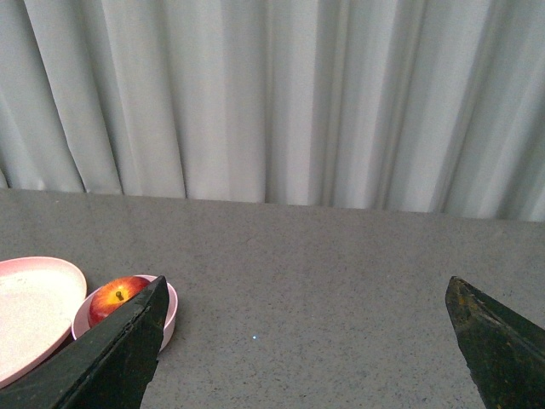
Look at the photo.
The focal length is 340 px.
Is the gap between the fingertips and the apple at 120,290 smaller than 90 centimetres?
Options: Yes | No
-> Yes
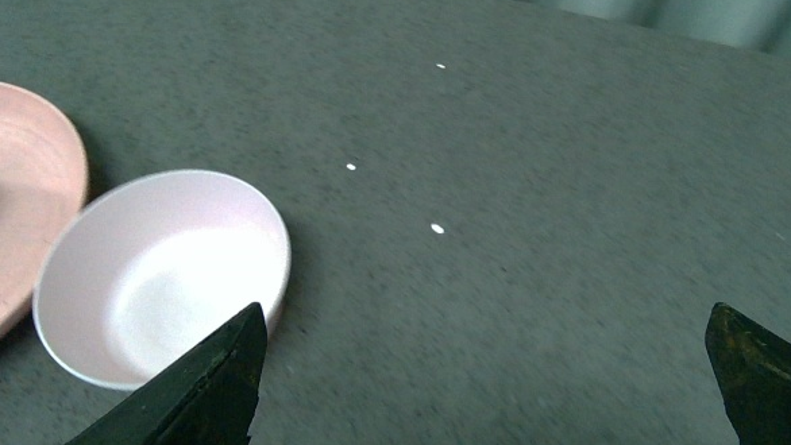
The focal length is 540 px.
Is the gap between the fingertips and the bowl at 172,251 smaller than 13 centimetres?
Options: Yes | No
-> No
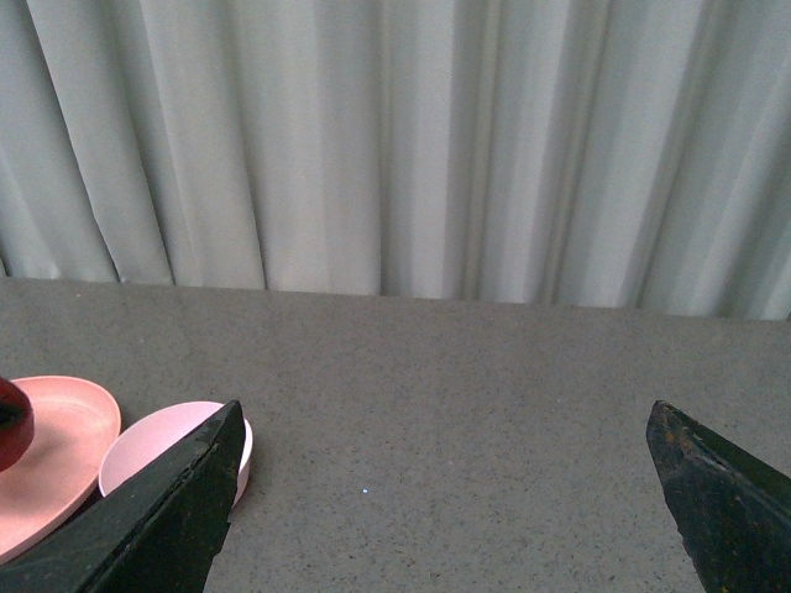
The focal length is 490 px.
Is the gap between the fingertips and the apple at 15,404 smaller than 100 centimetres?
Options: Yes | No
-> Yes
